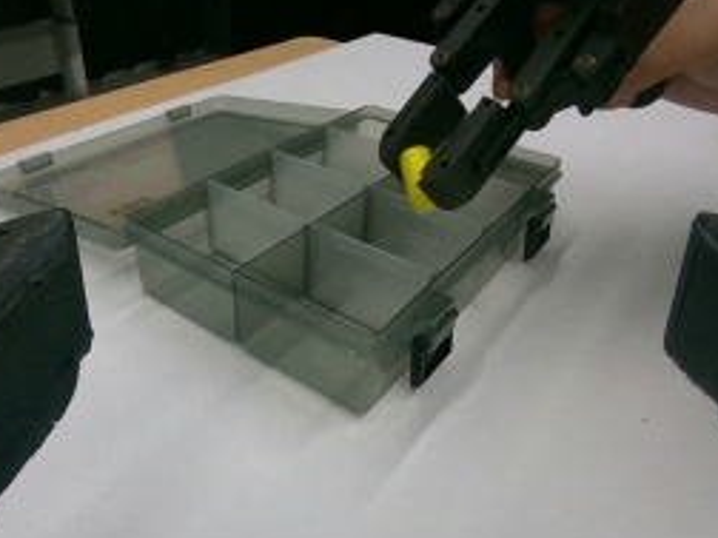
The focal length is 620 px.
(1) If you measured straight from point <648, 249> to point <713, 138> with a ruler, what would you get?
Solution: 21.8 cm
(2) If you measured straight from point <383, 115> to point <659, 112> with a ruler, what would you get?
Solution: 30.3 cm
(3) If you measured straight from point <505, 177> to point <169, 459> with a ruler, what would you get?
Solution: 22.3 cm
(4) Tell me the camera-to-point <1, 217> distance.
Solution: 33.5 cm
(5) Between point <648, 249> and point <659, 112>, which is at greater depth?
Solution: point <659, 112>
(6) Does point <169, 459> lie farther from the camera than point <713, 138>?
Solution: nope
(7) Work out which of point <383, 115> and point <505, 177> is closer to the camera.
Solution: point <505, 177>
